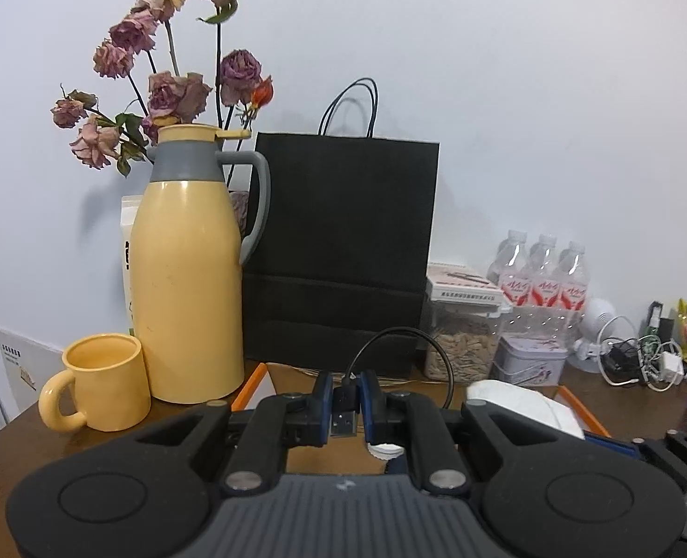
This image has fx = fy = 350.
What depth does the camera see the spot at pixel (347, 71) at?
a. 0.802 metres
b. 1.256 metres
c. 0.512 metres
c
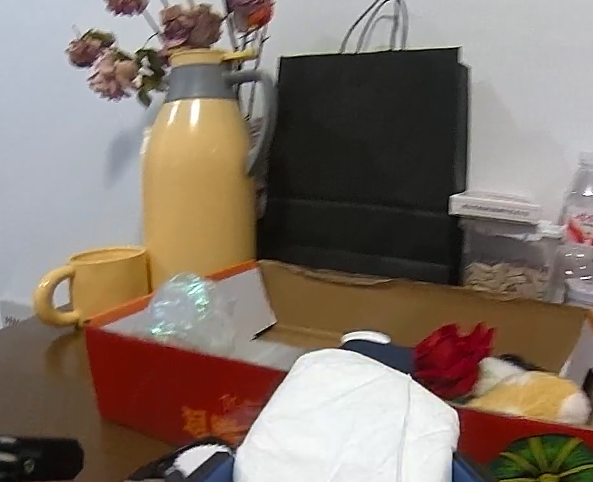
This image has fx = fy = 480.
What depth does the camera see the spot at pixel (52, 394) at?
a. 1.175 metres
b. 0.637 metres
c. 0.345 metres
c
